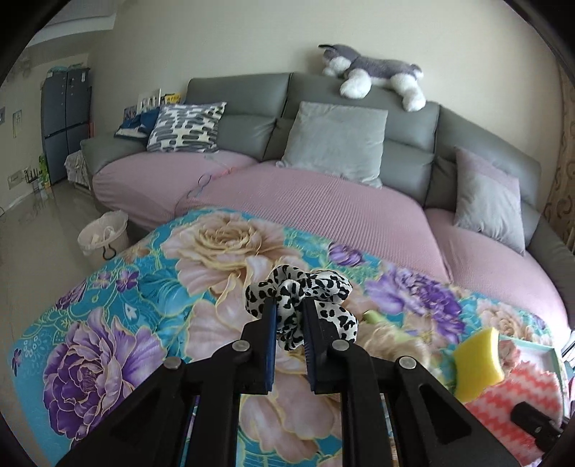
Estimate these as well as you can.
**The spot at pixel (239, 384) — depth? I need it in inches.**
2.4 in.

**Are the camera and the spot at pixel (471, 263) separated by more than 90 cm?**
No.

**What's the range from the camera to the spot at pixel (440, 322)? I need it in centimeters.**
27.7 cm.

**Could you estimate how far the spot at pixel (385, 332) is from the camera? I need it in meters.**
0.203 m.

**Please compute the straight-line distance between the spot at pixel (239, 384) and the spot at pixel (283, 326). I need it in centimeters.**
5.2 cm.

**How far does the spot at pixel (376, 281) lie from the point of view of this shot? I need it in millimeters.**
344 mm.

